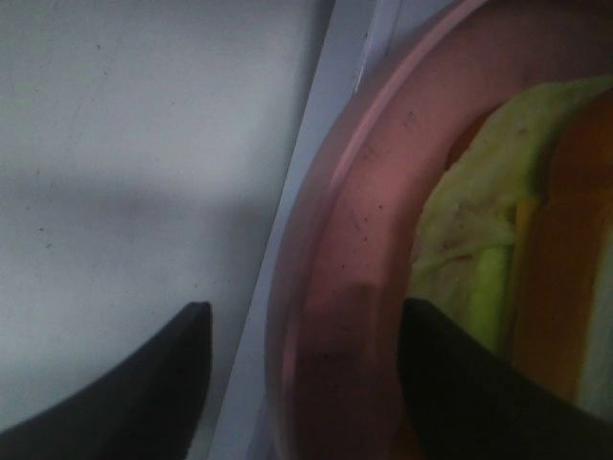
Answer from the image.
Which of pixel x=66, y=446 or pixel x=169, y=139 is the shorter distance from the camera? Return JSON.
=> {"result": "pixel x=66, y=446"}
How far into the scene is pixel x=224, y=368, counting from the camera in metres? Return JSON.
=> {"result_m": 0.204}
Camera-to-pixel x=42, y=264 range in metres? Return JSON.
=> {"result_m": 0.164}
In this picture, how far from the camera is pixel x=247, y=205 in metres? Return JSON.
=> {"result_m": 0.193}
